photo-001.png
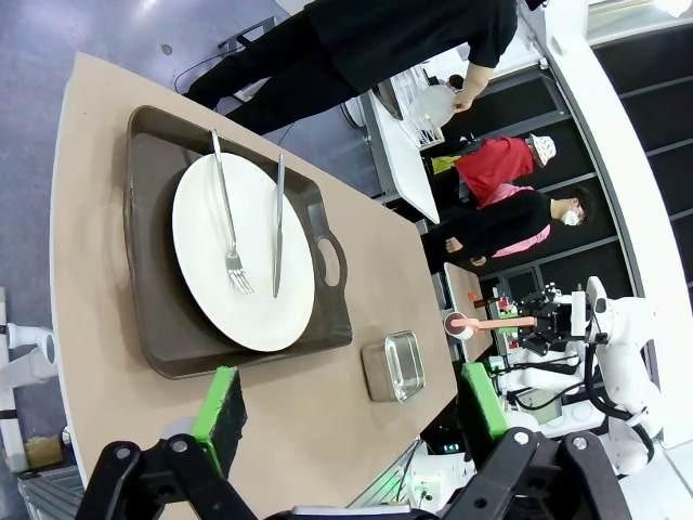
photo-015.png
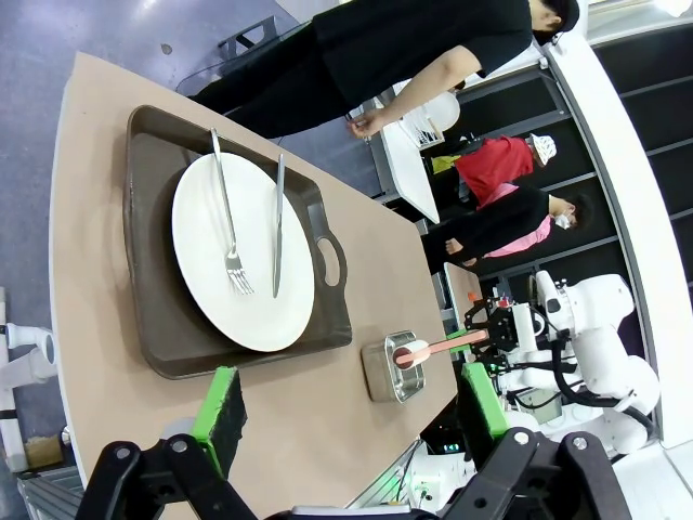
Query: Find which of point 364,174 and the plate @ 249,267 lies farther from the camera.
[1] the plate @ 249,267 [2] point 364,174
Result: [2] point 364,174
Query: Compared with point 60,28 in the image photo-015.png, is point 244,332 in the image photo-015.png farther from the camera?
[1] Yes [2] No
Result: [2] No
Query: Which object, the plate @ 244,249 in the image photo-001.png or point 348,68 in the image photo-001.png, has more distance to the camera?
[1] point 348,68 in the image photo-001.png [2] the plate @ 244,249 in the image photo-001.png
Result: [1] point 348,68 in the image photo-001.png
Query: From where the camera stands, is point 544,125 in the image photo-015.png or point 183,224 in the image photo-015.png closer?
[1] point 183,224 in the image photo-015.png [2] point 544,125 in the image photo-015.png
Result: [1] point 183,224 in the image photo-015.png
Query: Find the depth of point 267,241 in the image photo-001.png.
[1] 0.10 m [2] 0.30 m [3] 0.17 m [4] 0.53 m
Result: [4] 0.53 m
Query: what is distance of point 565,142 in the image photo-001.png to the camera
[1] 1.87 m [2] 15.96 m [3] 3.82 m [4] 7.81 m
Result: [3] 3.82 m
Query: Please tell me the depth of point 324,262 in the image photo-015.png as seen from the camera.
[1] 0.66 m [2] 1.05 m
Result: [1] 0.66 m
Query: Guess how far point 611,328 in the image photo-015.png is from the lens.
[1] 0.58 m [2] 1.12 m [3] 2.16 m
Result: [1] 0.58 m
